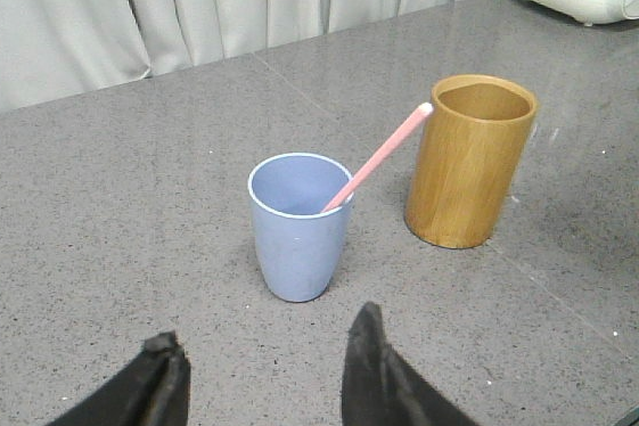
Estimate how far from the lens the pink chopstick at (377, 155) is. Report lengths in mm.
Around 342 mm.
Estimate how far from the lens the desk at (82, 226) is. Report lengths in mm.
Around 536 mm.
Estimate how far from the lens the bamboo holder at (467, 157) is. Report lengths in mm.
Around 444 mm.
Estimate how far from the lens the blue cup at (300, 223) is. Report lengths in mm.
Around 384 mm.
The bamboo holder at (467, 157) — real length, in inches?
Around 5.9 in.
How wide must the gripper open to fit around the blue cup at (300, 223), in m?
Around 0.070 m.
